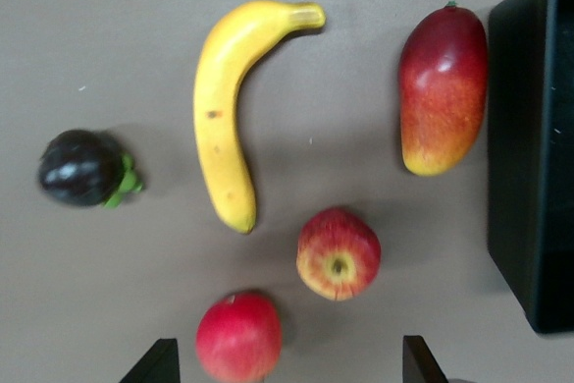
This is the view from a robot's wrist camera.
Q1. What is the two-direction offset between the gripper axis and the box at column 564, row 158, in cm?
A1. 22.5 to the right, then 8.5 up

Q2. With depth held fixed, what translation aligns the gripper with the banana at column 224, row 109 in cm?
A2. 5.9 to the left, then 12.0 up

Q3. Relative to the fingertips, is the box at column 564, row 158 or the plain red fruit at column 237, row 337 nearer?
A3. plain red fruit

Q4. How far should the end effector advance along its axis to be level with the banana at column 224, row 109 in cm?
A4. 13.0

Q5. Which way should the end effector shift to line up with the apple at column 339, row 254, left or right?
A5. right

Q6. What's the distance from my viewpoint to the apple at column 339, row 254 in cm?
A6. 29.5

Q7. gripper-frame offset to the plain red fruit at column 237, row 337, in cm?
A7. 5.7 to the left, then 6.5 down, then 15.0 forward

